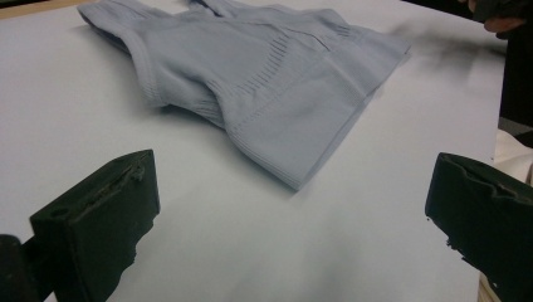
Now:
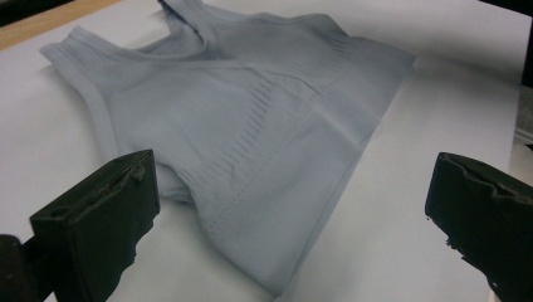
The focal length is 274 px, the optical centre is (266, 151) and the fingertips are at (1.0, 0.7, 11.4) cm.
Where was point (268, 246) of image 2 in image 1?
[286, 151]
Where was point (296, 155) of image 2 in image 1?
[309, 91]
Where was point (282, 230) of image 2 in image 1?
[298, 143]
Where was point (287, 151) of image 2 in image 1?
[302, 86]
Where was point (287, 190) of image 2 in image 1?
[302, 115]
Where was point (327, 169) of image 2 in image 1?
[336, 108]
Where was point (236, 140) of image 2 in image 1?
[257, 73]
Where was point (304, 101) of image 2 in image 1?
[317, 51]
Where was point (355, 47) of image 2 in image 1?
[358, 32]
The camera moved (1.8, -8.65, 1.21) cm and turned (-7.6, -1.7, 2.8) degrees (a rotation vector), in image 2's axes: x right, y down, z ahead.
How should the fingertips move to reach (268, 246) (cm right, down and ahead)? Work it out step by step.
Match in image 1: (286, 151)
Lens distortion: small
Without the rotation = (286, 151) rotated by (7.6, 1.7, -2.8) degrees = (294, 113)
Disparity in y = 113 - 246 = -133 px
Pixels from centre = 113 - 151 = -38 px
Depth = (focal length * move down - pixels from centre * move ahead) / disparity = (274 * (-8.65) - (-38) * 1.21) / (-133) = (-2370.1 - (-45.98)) / (-133) = -2324.12 / (-133) = 17.5 cm
Right of the camera = (x - centre x) * depth / focal length = (268 - 266) * 17.5 / 274 = 0.1 cm
Down from the camera = (y - centre y) * depth / focal length = (246 - 151) * 17.5 / 274 = 6.1 cm
Offset = (right, down, depth) - fingertips = (0.1, 6.1, 17.5) - (1.0, 0.7, 11.4) = (-0.9, 5.4, 6.1) cm
If I closed now, would that point be between the fingertips? no
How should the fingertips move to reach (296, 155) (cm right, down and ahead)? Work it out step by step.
Match in image 1: (309, 91)
Lens distortion: small
Without the rotation = (309, 91) rotated by (7.6, 1.7, -2.8) degrees = (315, 49)
Disparity in y = 49 - 155 = -106 px
Pixels from centre = 49 - 151 = -102 px
Depth = (focal length * move down - pixels from centre * move ahead) / disparity = (274 * (-8.65) - (-102) * 1.21) / (-106) = (-2370.1 - (-123.42)) / (-106) = -2246.68 / (-106) = 21.2 cm
Right of the camera = (x - centre x) * depth / focal length = (296 - 266) * 21.2 / 274 = 2.3 cm
Down from the camera = (y - centre y) * depth / focal length = (155 - 151) * 21.2 / 274 = 0.3 cm
Offset = (right, down, depth) - fingertips = (2.3, 0.3, 21.2) - (1.0, 0.7, 11.4) = (1.3, -0.4, 9.8) cm
If I closed now, would that point be between the fingertips? no
